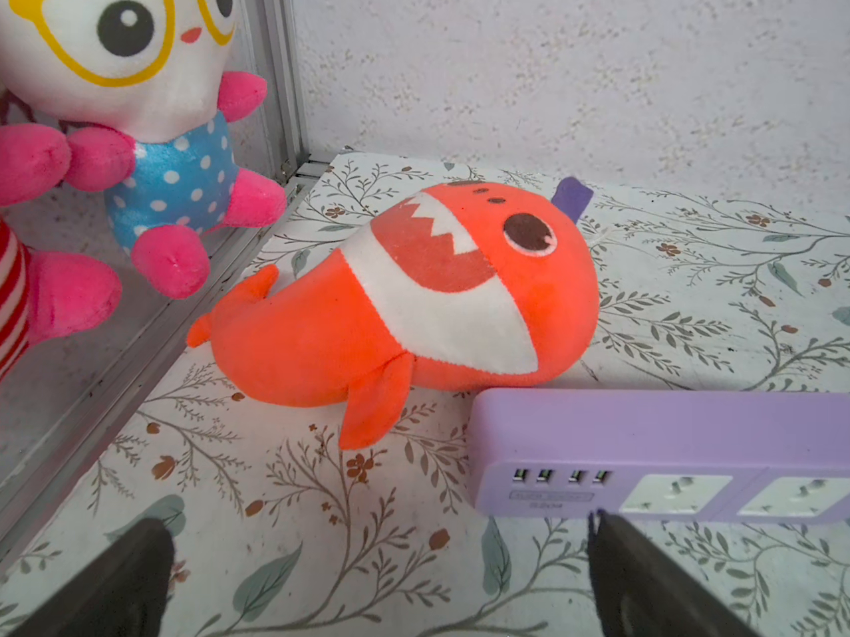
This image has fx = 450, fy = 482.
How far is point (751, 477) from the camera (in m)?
0.167
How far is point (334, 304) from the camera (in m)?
0.179
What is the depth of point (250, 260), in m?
0.323
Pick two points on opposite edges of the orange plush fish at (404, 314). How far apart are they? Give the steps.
Physical size ≈ 16.0 cm
Opposite edges: (229, 379), (587, 247)
Size in the image = √((587 − 229)² + (379 − 247)²) = 382 px
